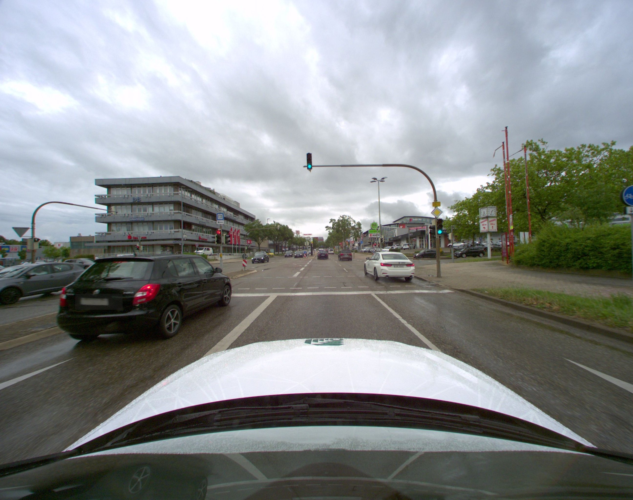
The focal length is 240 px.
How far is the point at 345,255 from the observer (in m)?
31.4

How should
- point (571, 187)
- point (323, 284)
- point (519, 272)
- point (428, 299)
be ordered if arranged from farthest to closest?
point (571, 187)
point (519, 272)
point (323, 284)
point (428, 299)

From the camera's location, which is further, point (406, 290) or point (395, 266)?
point (395, 266)

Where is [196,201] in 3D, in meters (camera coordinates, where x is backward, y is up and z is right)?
(-55.42, 10.79, -29.20)

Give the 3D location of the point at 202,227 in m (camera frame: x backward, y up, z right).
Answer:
(-60.45, 5.19, -30.17)

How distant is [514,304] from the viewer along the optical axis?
6.31 metres

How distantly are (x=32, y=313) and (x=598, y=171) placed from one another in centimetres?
3660

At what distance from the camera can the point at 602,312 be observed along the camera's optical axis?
15.2 ft

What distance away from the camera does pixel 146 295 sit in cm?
383

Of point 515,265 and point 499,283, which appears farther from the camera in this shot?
point 515,265

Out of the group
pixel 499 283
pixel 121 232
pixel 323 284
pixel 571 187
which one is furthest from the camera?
pixel 121 232

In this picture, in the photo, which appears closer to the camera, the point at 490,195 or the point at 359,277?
the point at 359,277

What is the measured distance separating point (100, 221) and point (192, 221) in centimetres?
1739

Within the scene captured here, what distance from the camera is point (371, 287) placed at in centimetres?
918

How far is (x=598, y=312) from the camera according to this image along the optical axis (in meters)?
4.71

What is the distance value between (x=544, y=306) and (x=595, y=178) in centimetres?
2443

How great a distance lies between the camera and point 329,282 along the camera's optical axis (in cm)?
1091

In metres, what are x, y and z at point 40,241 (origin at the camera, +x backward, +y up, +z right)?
(-17.65, 0.56, -20.92)

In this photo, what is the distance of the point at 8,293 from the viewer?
8.62 metres

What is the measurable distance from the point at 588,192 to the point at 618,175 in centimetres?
825

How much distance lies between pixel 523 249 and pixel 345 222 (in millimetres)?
45897

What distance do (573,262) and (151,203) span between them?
62.6 metres

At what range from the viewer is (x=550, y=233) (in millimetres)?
12039
